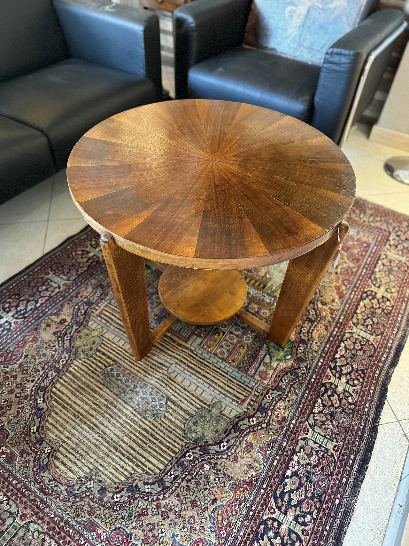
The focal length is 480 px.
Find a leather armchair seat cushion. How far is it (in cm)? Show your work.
Pixel: (256, 81)
Opposite edges: (189, 72), (315, 88)
Size in the image = √((315 - 189)² + (88 - 72)²) = 127 px
Actual size ≈ 53.0 cm
Depth = focal length · actual size / size in the image = 480 · 53.0 / 127 = 200.3 cm
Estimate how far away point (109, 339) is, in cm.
154.7
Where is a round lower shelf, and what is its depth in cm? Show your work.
Pixel: (202, 294)
Opposite edges: (158, 290), (245, 297)
Size in the image = √((245 - 158)² + (297 - 290)²) = 87 px
Actual size ≈ 28.2 cm
Depth = focal length · actual size / size in the image = 480 · 28.2 / 87 = 155.6 cm
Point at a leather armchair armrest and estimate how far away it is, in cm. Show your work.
Pixel: (348, 70)
Opposite edges: (317, 128), (384, 9)
Size in the image = √((384 - 317)² + (128 - 9)²) = 137 px
Actual size ≈ 52.0 cm
Depth = focal length · actual size / size in the image = 480 · 52.0 / 137 = 182.2 cm
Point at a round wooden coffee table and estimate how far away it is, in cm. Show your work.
Pixel: (211, 209)
Opposite edges: (73, 198), (346, 224)
Size in the image = √((346 - 73)² + (224 - 198)²) = 274 px
Actual size ≈ 73.0 cm
Depth = focal length · actual size / size in the image = 480 · 73.0 / 274 = 127.9 cm
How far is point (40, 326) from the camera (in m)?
1.565
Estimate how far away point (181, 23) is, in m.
1.992
